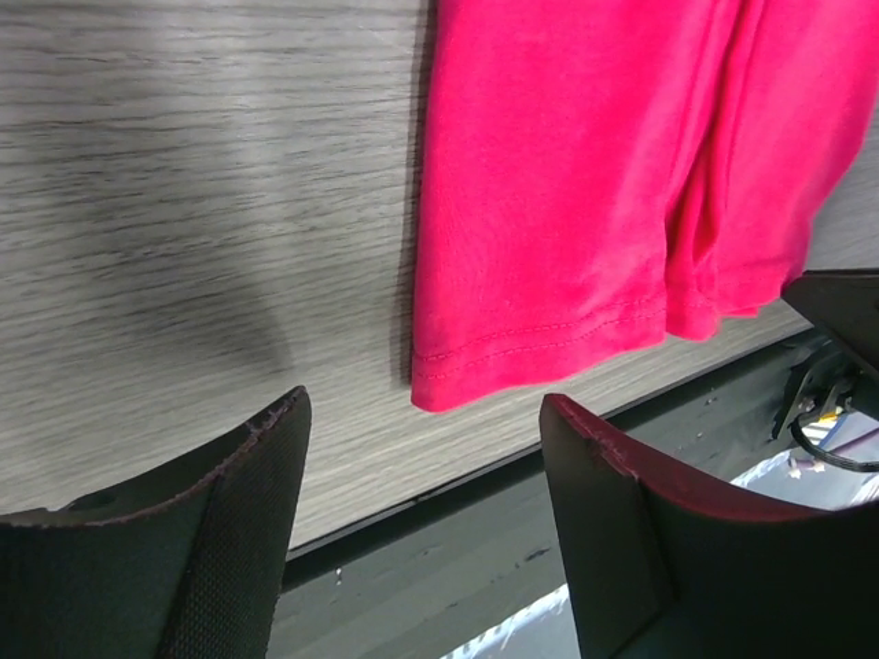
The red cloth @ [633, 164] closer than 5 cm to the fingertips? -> no
